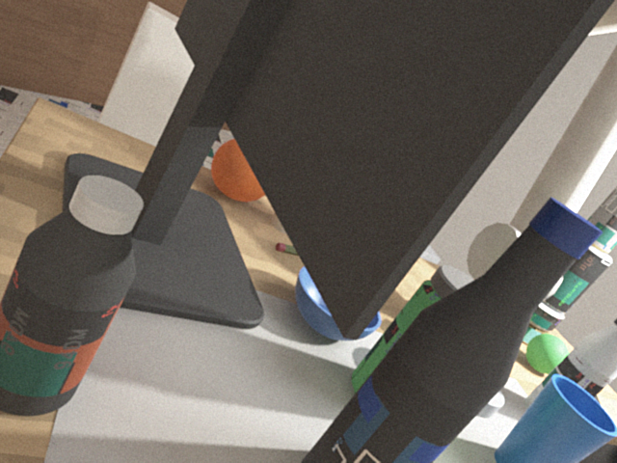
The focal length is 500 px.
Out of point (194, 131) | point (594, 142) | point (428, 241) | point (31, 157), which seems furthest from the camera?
point (594, 142)

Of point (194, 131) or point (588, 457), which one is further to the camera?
point (588, 457)

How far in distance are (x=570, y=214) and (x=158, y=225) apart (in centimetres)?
32.1

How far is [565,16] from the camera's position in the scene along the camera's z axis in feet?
0.573

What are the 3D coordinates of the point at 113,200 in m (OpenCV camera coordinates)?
(-0.091, -0.015, 0.236)

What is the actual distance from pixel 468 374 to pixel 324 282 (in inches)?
3.54

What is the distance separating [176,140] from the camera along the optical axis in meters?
0.407

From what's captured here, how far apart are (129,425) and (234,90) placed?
0.247 meters

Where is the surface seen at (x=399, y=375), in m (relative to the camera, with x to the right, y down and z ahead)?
(0.051, 0.080, 0.278)

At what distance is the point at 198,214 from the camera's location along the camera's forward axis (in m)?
0.535

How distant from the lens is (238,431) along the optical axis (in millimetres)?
332

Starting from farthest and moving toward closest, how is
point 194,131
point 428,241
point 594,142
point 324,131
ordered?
point 594,142, point 194,131, point 324,131, point 428,241

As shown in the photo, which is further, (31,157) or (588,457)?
(588,457)

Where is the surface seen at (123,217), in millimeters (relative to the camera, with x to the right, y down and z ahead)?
(-85, -6, 234)

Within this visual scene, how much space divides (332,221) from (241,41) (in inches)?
7.44

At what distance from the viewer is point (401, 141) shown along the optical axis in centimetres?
22.7

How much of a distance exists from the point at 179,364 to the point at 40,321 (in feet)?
0.433

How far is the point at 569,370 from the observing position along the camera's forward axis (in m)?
0.562

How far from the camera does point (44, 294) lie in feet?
0.763

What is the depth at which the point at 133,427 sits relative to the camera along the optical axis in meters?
0.293

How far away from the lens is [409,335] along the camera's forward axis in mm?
284

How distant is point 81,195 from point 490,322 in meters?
0.208
